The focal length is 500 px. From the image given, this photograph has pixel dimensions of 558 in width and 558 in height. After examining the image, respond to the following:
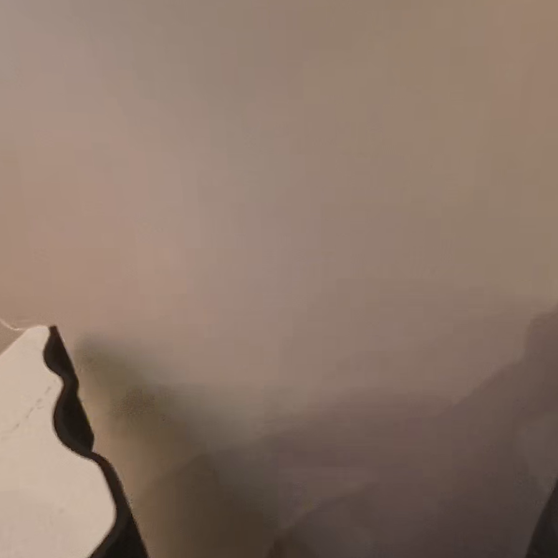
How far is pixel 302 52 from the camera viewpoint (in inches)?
6.05

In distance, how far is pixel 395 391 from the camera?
12.7cm

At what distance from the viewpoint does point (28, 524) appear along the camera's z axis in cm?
7.0

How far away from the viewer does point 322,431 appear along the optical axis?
12.8cm

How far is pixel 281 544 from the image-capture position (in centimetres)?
12.3

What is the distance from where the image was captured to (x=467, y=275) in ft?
0.43

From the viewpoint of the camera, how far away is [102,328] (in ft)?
0.47

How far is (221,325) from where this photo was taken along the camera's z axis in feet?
0.46

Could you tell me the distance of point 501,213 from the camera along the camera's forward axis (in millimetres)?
134

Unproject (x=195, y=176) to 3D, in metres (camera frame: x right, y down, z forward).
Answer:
(-0.022, -0.027, 0.150)

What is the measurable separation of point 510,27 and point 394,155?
0.05 metres

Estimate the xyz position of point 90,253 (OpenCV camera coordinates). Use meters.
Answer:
(-0.051, -0.005, 0.150)

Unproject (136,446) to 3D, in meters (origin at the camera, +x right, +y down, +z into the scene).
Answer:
(-0.037, 0.046, 0.135)
